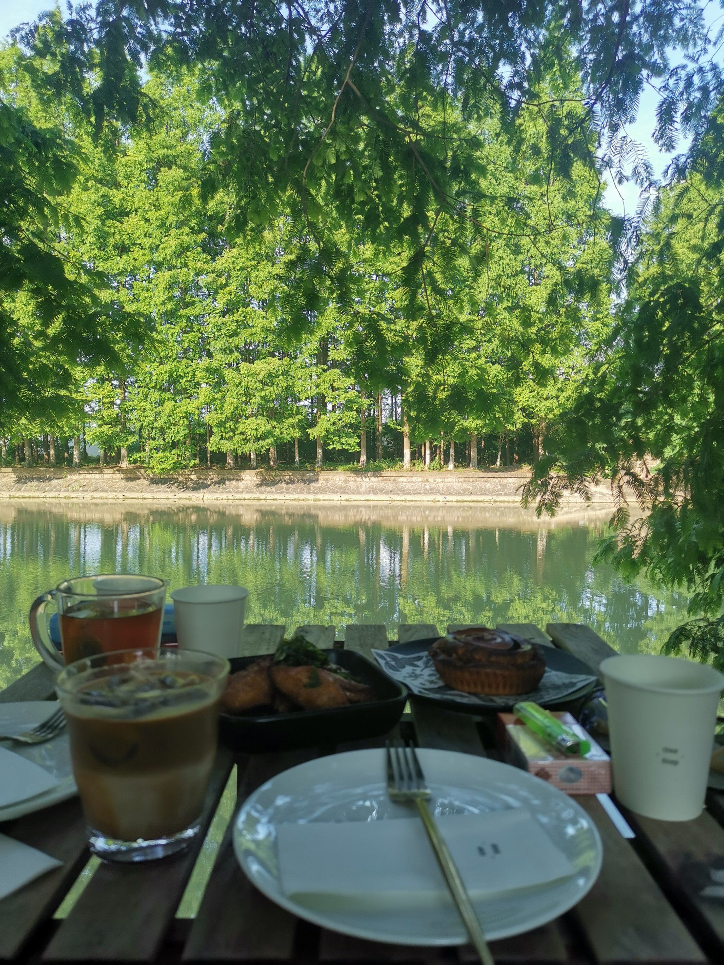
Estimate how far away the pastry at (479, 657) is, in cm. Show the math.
Edges: (428, 650), (545, 665)
Actual span ≈ 11.0 cm
Span in the image = √((545 − 428)² + (665 − 650)²) = 118 px
Focal length ≈ 750 px
Depth = focal length × actual span / span in the image = 750 × 11.0 / 118 = 69.9 cm
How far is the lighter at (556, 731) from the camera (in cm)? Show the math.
Edges: (516, 703), (584, 754)
Actual span ≈ 6.1 cm
Span in the image = √((584 − 516)² + (754 − 703)²) = 85 px
Depth = focal length × actual span / span in the image = 750 × 6.1 / 85 = 53.8 cm
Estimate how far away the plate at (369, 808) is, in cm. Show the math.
Edges: (234, 847), (602, 847)
Actual span ≈ 20.7 cm
Span in the image = 602 − 234 = 368 px
Depth = focal length × actual span / span in the image = 750 × 20.7 / 368 = 42.2 cm
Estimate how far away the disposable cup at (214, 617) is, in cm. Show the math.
Edges: (171, 594), (248, 594)
Actual span ≈ 7.5 cm
Span in the image = 248 − 171 = 77 px
Depth = focal length × actual span / span in the image = 750 × 7.5 / 77 = 73.1 cm
